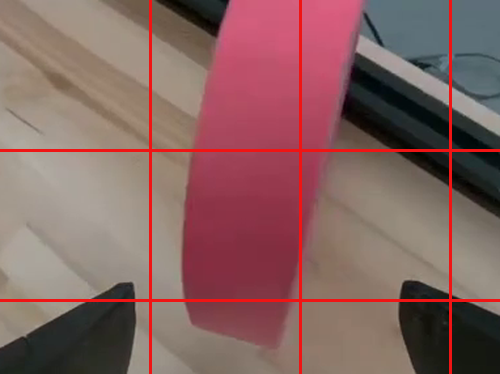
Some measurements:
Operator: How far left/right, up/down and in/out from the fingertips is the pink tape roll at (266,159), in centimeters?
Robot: left by 0.4cm; up by 4.0cm; back by 1.8cm
